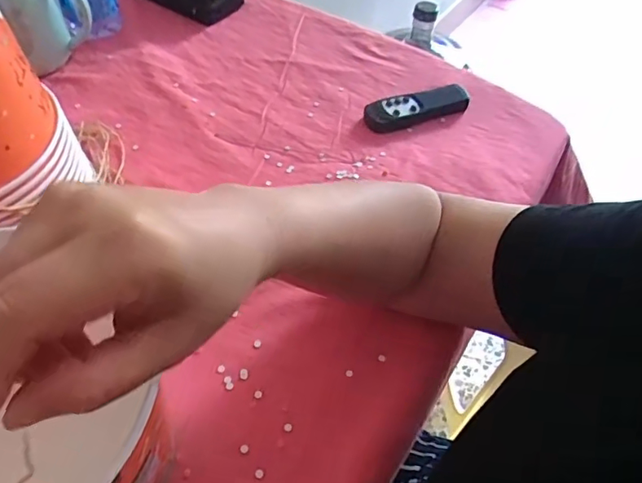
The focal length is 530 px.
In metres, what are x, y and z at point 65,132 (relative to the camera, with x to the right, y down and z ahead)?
(-0.196, -0.083, 0.405)

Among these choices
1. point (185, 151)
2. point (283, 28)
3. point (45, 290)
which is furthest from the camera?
point (283, 28)

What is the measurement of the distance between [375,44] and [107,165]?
1.170 feet

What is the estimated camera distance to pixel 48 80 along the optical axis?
583 millimetres

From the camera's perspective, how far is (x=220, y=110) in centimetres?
55.5

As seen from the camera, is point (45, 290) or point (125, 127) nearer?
point (45, 290)

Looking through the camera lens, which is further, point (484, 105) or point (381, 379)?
point (484, 105)

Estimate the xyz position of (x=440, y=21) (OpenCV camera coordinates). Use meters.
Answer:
(0.524, -0.963, 2.315)

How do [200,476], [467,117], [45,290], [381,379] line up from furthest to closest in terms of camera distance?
[467,117] → [381,379] → [200,476] → [45,290]

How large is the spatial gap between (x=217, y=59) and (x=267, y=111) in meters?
0.112

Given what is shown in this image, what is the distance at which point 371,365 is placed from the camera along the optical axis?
382mm

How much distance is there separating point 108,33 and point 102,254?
577 mm

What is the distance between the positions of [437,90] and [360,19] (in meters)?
1.933

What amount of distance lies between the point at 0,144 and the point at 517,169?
44.1 cm

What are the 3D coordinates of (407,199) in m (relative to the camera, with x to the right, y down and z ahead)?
(0.058, -0.028, 0.352)

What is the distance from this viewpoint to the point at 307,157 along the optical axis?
0.519 metres

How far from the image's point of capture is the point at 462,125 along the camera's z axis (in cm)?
56.1

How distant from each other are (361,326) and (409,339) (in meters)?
0.037

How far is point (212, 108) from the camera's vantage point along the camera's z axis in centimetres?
55.5

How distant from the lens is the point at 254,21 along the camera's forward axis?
0.679m

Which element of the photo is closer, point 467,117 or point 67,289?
point 67,289

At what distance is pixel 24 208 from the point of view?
0.365 metres

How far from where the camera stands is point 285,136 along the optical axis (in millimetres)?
539
